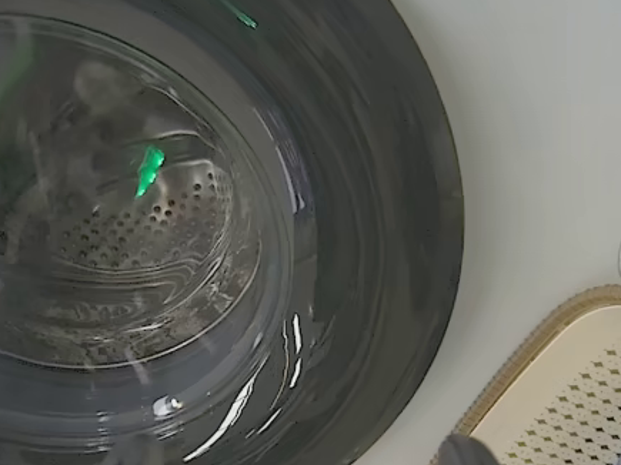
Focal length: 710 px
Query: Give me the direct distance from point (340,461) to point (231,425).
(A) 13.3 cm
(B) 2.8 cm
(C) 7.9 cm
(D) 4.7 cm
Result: C
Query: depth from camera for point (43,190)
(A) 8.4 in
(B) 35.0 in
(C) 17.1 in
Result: C
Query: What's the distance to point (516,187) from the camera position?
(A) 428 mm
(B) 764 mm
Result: A
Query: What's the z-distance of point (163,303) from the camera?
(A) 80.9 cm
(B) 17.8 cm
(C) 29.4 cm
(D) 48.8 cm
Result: D
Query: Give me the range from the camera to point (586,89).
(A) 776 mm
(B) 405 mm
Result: B
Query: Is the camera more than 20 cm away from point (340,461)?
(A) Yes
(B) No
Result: A
